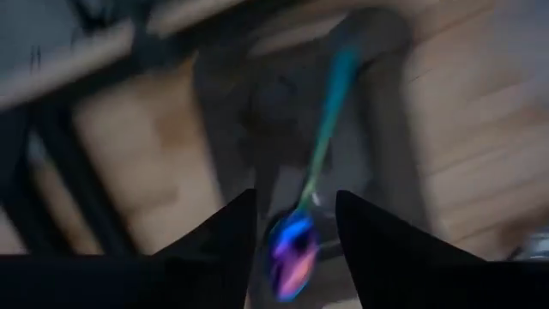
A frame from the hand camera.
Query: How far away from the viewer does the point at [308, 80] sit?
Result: around 23 centimeters
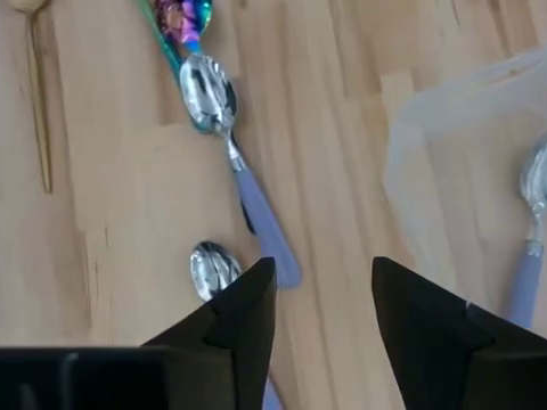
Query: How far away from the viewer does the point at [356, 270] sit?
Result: around 25 centimeters
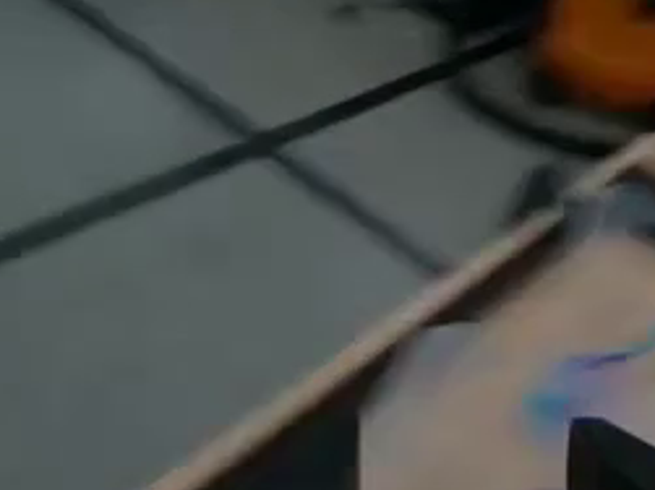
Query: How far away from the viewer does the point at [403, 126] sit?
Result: around 243 centimeters
